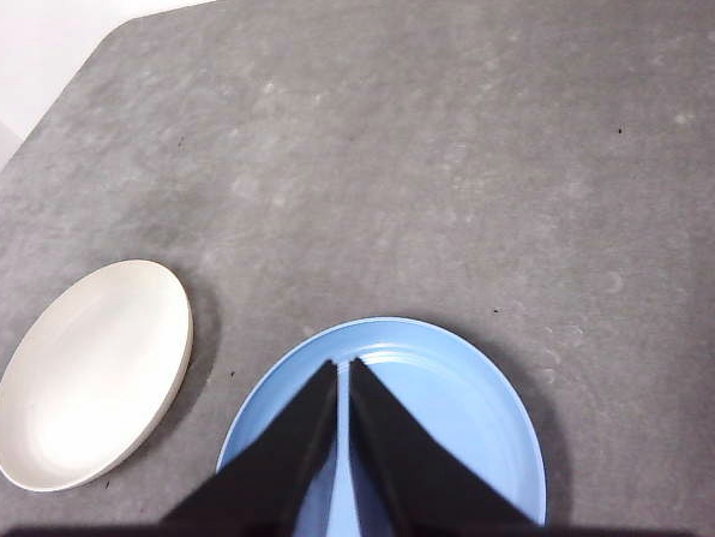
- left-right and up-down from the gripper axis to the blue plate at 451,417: 7 cm right and 14 cm down.
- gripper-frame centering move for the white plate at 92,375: 22 cm left and 20 cm down.
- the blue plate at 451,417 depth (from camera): 33 cm.
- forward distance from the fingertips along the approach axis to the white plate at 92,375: 30 cm.
